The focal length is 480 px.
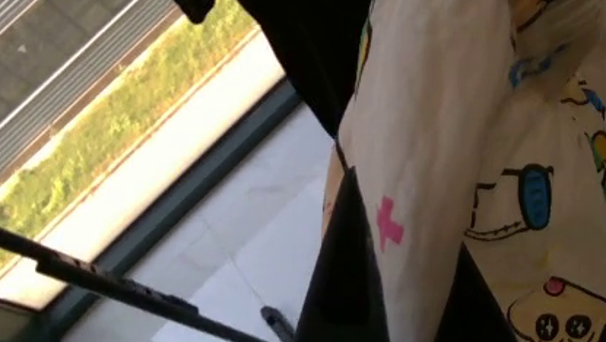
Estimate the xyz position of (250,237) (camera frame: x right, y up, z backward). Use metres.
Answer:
(-0.122, -0.159, -1.146)

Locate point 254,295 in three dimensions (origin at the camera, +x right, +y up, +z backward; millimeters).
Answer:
(-105, -281, -1075)

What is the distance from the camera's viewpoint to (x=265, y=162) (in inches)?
48.18

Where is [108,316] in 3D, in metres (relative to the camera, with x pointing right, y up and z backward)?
(-0.471, -0.357, -1.195)

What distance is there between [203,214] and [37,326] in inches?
18.26

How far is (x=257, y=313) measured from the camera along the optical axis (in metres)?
1.055

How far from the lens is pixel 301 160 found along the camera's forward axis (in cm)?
118.8

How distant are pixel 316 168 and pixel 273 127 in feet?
0.590

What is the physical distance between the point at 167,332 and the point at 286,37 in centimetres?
76.9

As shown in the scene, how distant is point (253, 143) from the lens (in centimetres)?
125.5

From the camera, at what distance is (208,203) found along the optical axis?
123.4 cm

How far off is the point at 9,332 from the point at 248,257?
21.56 inches

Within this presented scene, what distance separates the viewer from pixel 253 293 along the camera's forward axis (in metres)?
1.079

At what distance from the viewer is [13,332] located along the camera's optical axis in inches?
43.55

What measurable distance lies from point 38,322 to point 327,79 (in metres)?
0.962

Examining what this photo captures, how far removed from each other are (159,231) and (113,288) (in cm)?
64.0

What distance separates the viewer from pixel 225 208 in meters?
1.211

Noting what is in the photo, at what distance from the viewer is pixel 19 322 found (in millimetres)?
1142
